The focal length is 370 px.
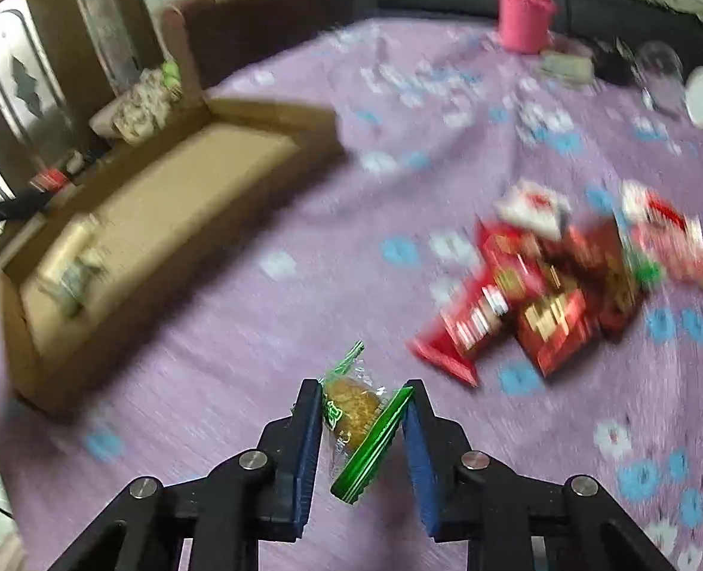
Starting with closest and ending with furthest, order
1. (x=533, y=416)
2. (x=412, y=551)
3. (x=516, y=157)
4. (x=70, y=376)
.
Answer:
(x=412, y=551) → (x=533, y=416) → (x=70, y=376) → (x=516, y=157)

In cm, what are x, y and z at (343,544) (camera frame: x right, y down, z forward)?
(-0.4, 10.6, 12.3)

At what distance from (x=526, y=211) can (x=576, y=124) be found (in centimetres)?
16.8

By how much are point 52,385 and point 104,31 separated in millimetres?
3454

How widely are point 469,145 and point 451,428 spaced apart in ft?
0.82

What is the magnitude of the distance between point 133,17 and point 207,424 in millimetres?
3636

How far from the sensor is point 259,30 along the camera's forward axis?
4.048 feet

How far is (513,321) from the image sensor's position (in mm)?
165

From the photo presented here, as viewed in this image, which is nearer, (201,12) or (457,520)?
(457,520)

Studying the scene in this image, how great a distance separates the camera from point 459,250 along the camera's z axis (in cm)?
21.2

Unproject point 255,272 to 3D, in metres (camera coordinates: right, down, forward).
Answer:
(-0.060, -0.009, 0.224)

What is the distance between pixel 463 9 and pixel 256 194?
1457 mm

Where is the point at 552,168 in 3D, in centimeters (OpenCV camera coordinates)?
(15.9, -9.4, 24.9)

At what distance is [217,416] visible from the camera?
0.547 ft

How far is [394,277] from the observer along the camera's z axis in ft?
0.68

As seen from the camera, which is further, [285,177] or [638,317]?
[285,177]

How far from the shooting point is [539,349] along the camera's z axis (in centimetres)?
15.2

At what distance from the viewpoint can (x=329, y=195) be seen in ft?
0.85

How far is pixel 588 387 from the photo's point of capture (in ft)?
0.48

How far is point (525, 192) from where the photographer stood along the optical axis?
8.27 inches

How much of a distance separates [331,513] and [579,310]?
14.4 cm

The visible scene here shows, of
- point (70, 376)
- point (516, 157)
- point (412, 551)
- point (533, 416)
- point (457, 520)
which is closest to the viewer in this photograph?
point (457, 520)

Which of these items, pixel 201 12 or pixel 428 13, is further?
pixel 428 13
